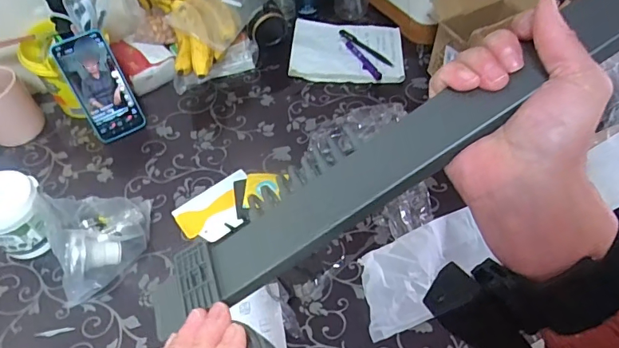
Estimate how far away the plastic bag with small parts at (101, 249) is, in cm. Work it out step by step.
Edge pixels: (37, 204), (151, 204)
True size parallel to the image plane ≈ 15.1 cm
Size in pixels = 151 - 37 = 114 px
Focal length ≈ 470 px
Depth = focal length * true size / size in pixels = 470 * 15.1 / 114 = 62.3 cm
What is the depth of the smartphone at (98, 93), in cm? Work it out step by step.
Edge pixels: (74, 36), (126, 136)
True size parallel to the image plane ≈ 18.1 cm
Size in pixels = sqrt((126 - 74)^2 + (136 - 36)^2) = 113 px
Depth = focal length * true size / size in pixels = 470 * 18.1 / 113 = 75.3 cm
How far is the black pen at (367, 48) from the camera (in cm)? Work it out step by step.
Edge pixels: (339, 30), (393, 65)
True size parallel to the image plane ≈ 12.0 cm
Size in pixels = sqrt((393 - 339)^2 + (65 - 30)^2) = 64 px
Depth = focal length * true size / size in pixels = 470 * 12.0 / 64 = 88.1 cm
